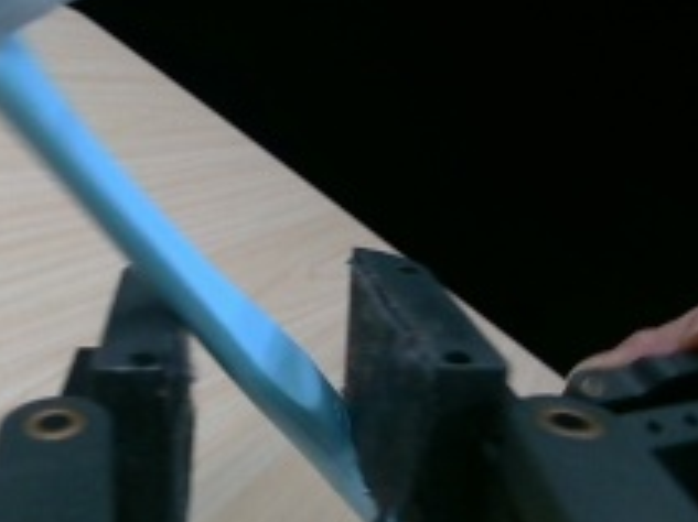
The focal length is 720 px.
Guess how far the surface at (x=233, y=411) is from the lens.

28.5 cm.

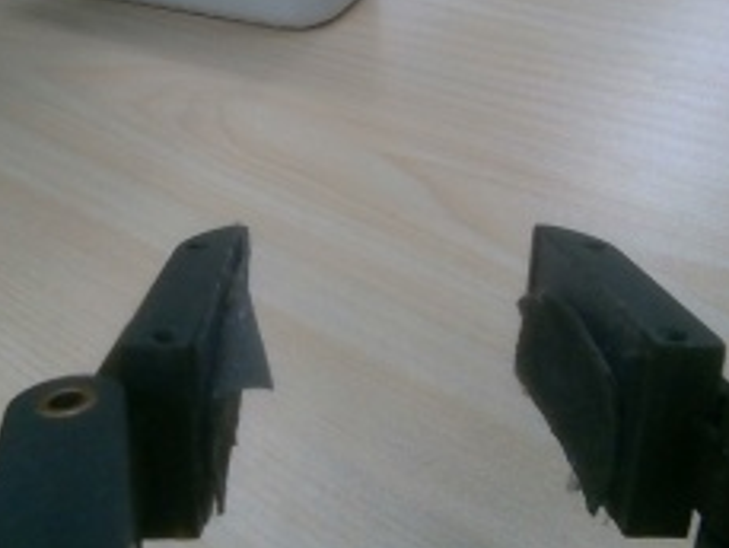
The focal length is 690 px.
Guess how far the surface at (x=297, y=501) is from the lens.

14.3 cm.

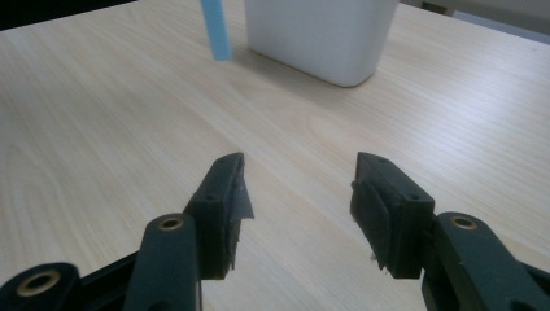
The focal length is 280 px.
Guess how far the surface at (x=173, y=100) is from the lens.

24.6 cm.

